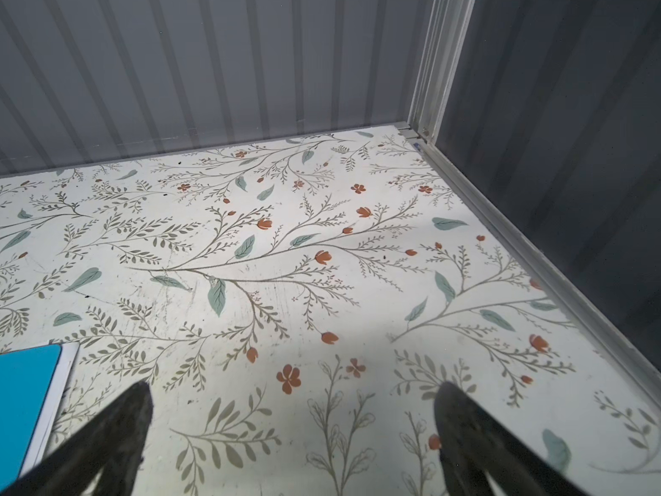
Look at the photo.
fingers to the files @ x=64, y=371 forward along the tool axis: 81 millimeters.
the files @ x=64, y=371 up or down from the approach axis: Down.
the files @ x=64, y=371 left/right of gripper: Left.
